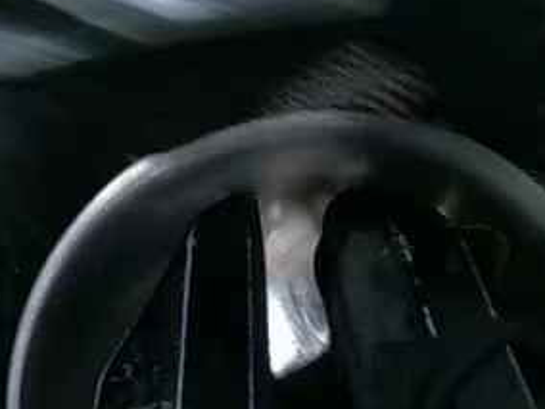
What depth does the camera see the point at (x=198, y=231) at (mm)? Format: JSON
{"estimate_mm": 77}
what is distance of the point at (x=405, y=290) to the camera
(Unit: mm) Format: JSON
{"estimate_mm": 71}
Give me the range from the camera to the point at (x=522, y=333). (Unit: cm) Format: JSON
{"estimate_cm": 6.7}
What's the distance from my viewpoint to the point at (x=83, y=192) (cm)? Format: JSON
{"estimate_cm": 8.0}
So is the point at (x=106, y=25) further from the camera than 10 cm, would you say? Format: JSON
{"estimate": false}
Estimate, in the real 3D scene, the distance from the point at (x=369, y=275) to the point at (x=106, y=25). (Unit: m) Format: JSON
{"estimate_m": 0.033}
